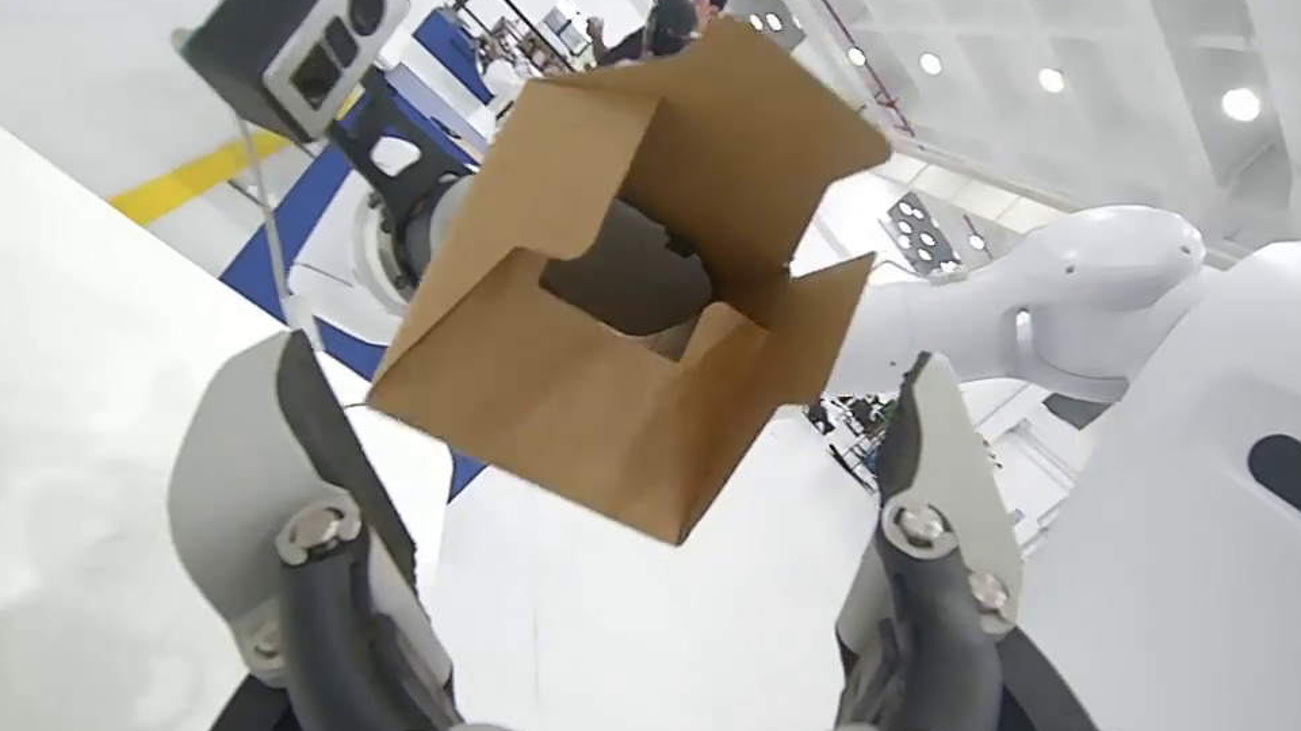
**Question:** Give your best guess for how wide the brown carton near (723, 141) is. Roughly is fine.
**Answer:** 3in

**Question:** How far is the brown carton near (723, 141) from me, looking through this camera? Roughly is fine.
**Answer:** 5in

